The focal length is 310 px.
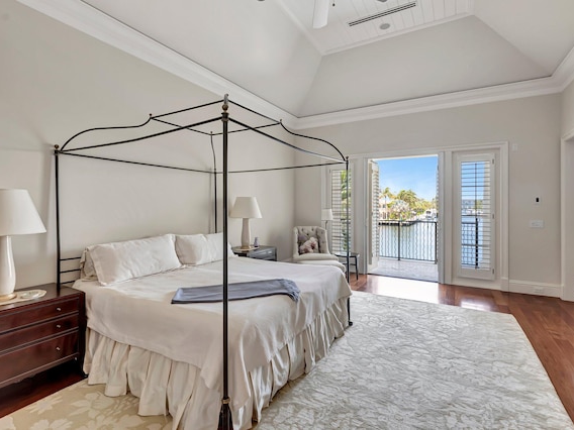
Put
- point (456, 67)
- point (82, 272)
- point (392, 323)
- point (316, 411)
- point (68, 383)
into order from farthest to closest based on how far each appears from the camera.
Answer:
point (456, 67) → point (392, 323) → point (82, 272) → point (68, 383) → point (316, 411)

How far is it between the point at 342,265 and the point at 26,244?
13.0 ft

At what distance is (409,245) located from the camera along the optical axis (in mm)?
8227

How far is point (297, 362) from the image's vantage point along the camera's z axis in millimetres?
2445

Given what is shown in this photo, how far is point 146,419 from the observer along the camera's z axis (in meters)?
1.99

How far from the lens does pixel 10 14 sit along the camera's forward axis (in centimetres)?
257

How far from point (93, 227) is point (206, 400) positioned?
219 cm

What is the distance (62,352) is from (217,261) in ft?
5.80

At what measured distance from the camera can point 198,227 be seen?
14.4ft

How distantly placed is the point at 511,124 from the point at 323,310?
14.5 ft

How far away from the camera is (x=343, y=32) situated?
4.72 m

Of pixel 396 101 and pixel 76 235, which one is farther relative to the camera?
pixel 396 101

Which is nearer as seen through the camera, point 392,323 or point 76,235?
point 76,235

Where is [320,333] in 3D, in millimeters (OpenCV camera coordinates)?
(308, 1073, 2809)

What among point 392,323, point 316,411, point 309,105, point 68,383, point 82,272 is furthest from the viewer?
point 309,105

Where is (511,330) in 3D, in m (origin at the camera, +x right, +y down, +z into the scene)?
(2.44, 1.25, 3.35)

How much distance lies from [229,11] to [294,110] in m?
2.70

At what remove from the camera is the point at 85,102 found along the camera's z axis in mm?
3080

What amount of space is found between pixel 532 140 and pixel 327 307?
4312mm

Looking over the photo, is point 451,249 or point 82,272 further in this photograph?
point 451,249

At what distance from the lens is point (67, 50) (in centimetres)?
293

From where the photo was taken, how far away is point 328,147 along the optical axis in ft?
21.0

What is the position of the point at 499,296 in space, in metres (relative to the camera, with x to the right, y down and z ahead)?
(3.21, 1.23, 4.67)
